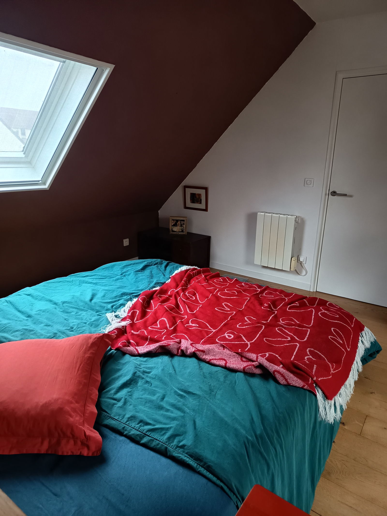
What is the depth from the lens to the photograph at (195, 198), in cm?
445.1
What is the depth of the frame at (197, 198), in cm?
445.1
